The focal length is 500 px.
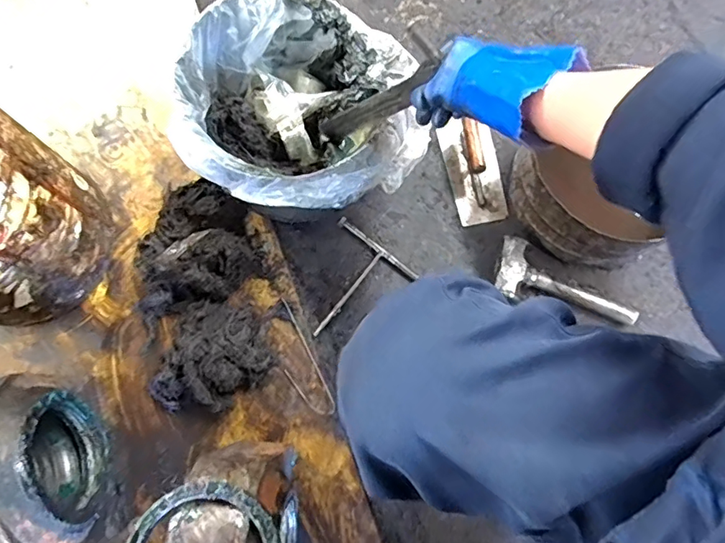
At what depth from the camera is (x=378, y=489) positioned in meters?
0.33

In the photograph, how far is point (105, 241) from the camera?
78.6cm

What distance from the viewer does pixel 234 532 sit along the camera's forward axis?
20.05 inches

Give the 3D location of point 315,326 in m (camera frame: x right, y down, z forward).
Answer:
(-0.073, 0.086, 0.775)

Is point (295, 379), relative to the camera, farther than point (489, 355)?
Yes

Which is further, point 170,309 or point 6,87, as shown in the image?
point 6,87

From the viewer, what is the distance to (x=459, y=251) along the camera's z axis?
808 mm

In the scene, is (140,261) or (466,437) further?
(140,261)

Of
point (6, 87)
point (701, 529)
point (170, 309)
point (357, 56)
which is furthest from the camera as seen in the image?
point (6, 87)

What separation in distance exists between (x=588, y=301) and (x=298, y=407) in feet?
1.54

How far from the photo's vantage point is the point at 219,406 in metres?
0.72

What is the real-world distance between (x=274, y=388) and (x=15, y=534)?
34.3 cm

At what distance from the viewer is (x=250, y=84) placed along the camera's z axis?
2.464 ft

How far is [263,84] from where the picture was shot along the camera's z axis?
0.75 meters

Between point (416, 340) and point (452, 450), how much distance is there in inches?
2.53

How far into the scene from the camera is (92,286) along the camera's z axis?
0.79 meters

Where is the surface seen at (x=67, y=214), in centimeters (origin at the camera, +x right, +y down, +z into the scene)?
(-40.7, -7.9, 68.4)

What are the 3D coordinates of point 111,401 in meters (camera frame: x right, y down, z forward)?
(-0.387, 0.201, 0.766)

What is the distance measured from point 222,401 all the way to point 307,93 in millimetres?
480

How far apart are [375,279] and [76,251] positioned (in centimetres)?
44.4

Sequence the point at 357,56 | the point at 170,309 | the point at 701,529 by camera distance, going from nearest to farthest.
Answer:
1. the point at 701,529
2. the point at 357,56
3. the point at 170,309

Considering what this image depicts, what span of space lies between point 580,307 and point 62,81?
96.3 centimetres

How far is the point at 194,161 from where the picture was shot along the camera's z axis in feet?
2.21
